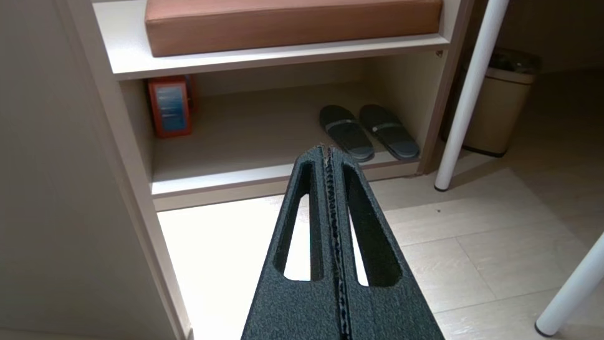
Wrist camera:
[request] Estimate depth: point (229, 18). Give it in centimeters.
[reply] 89.4
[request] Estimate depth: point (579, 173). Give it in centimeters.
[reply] 127.9
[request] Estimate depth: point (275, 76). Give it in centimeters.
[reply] 147.9
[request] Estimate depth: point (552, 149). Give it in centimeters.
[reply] 137.3
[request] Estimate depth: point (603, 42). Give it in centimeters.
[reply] 180.1
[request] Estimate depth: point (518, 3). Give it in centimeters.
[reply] 157.1
